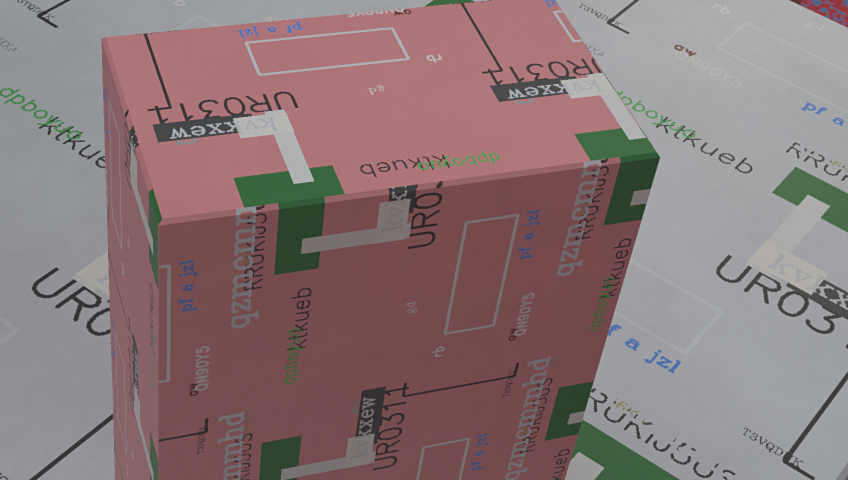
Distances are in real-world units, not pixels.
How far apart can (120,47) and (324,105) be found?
0.043 metres

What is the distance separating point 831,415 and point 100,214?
0.252m

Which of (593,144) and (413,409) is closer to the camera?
(593,144)

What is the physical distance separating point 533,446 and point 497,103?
92mm

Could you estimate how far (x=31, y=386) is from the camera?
0.456 metres

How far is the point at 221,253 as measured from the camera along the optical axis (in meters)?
0.277

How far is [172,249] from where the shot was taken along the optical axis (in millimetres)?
272

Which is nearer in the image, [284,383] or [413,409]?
[284,383]

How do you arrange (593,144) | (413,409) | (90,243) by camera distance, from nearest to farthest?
(593,144)
(413,409)
(90,243)

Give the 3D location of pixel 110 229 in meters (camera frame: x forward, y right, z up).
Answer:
(0.335, -0.070, 0.002)

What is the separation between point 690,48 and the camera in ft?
2.066

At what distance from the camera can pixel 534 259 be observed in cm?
30.7

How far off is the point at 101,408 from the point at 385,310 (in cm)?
17.8

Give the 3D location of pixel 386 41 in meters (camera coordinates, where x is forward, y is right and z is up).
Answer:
(0.314, -0.008, 0.041)

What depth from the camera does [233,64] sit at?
0.302 m

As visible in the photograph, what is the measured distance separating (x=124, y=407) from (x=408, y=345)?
0.083 metres

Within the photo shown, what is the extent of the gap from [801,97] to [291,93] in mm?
365

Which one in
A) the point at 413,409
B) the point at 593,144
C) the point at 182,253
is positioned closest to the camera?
the point at 182,253

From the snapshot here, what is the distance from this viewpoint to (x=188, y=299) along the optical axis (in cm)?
28.2

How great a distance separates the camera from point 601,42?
625mm

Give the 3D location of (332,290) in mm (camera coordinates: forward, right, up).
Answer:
(294, -18, -10)

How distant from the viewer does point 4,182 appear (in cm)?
52.0
